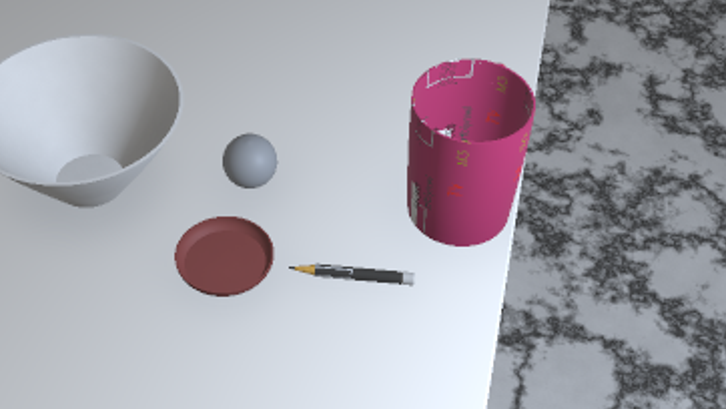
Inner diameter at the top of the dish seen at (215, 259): 0.07 m
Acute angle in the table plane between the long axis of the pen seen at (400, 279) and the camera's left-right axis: 5°
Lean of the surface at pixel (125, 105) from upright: 33°
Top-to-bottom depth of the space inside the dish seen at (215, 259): 0.01 m
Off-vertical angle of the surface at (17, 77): 31°
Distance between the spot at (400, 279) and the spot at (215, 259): 0.14 m
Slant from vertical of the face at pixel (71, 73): 32°
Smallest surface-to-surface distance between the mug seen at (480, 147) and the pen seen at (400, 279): 0.04 m
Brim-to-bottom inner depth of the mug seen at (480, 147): 0.11 m
